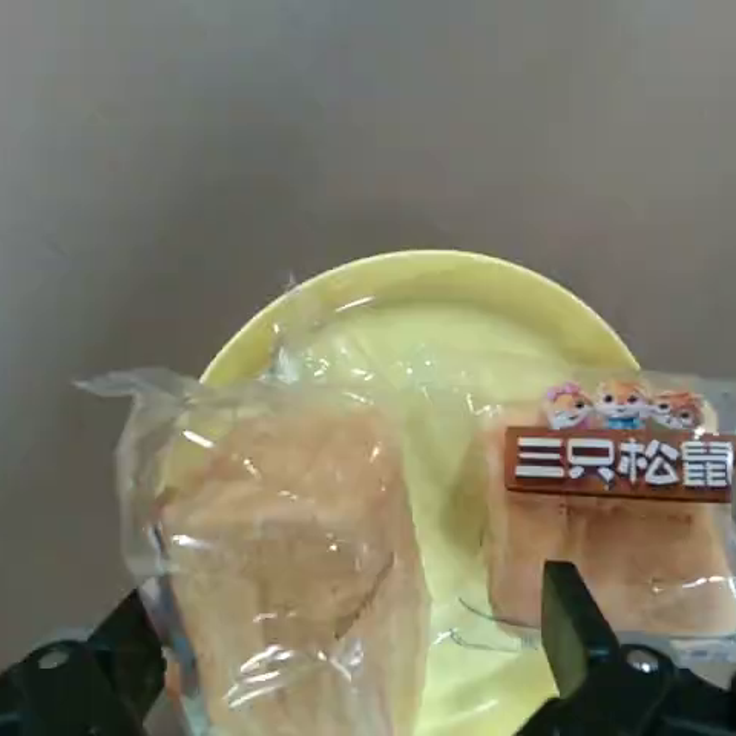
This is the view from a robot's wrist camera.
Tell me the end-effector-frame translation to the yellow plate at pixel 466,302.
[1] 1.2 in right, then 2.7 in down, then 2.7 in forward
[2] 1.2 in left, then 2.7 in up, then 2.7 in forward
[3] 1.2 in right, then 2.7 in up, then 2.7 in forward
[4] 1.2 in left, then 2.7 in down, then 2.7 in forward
3

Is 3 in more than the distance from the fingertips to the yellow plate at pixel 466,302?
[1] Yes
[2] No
2

